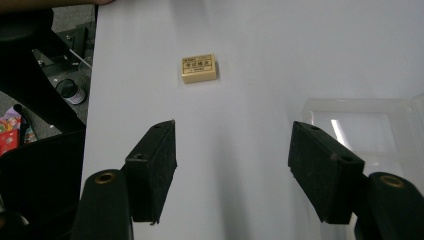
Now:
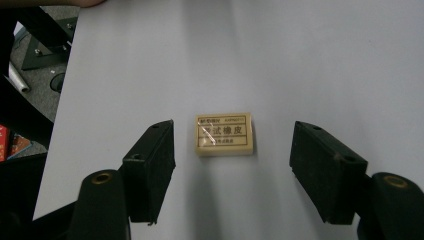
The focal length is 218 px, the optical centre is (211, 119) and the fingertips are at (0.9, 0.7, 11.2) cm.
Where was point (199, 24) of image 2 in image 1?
[182, 11]
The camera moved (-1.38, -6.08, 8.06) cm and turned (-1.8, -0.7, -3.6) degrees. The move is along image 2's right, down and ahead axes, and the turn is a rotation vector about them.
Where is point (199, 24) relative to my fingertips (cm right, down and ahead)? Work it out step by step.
Match in image 1: (182, 11)
Lens distortion: small
With the camera's turn undone = (182, 11) rotated by (1.8, 0.7, 3.6) degrees = (191, 1)
Disparity in y = 1 - 24 = -23 px
Pixels from centre = 1 - 119 = -118 px
Depth = (focal length * move down - pixels from centre * move ahead) / disparity = (218 * (-6.08) - (-118) * 8.06) / (-23) = (-1325.44 - (-951.08)) / (-23) = -374.36 / (-23) = 16.3 cm
Right of the camera = (x - centre x) * depth / focal length = (199 - 211) * 16.3 / 218 = -0.9 cm
Down from the camera = (y - centre y) * depth / focal length = (24 - 119) * 16.3 / 218 = -7.1 cm
Offset = (right, down, depth) - fingertips = (-0.9, -7.1, 16.3) - (0.9, 0.7, 11.2) = (-1.8, -7.8, 5.1) cm
Between the fingers? no
